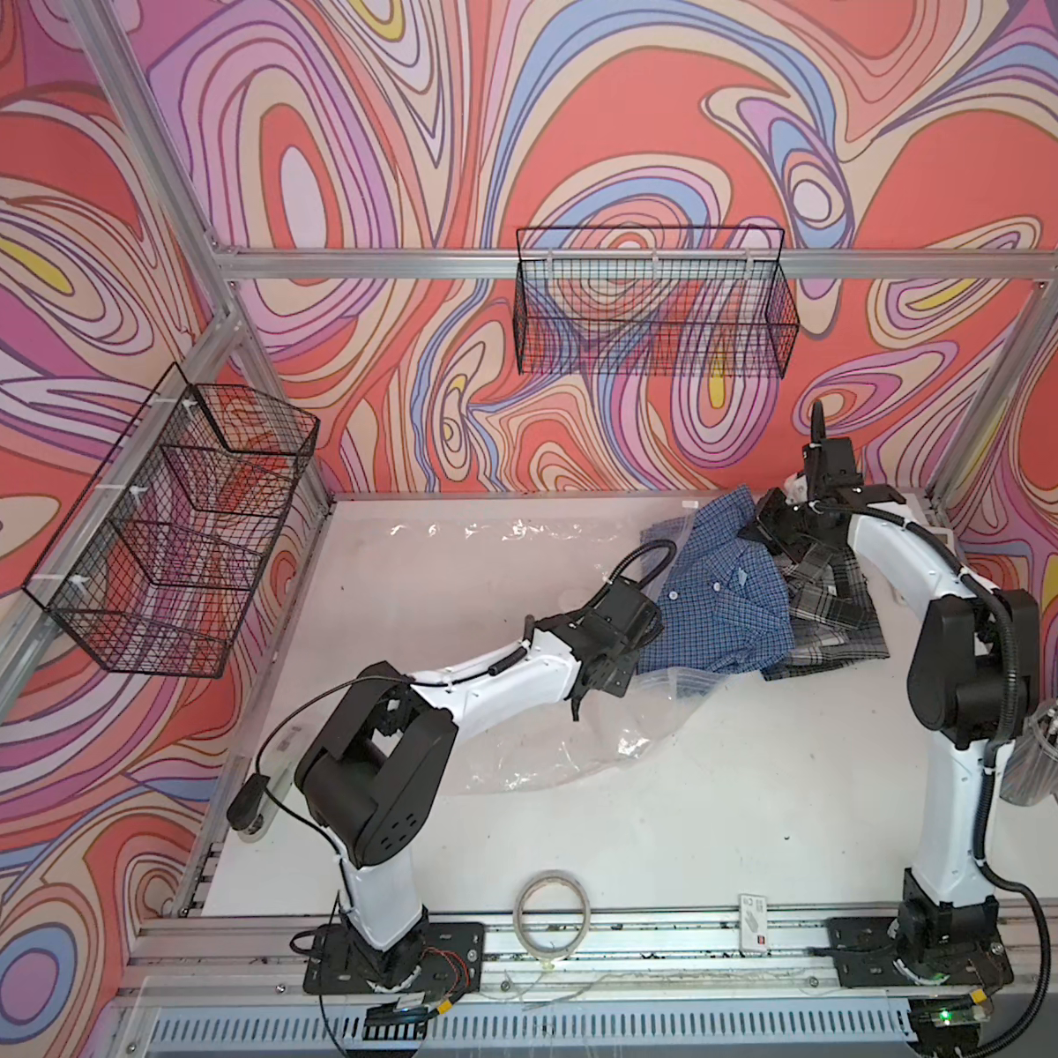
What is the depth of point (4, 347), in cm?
60.6
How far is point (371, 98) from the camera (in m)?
0.779
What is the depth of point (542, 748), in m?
0.899
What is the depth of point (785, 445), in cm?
118.3
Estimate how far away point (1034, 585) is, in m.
0.990
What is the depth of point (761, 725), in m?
0.948
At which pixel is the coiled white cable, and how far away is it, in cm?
(546, 954), 74.2 cm
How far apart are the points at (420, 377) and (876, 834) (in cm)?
96.0
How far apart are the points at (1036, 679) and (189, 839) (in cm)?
101.9
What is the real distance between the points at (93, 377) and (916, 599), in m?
0.908
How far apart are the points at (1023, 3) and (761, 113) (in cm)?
29.1
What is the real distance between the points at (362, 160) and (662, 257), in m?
0.407
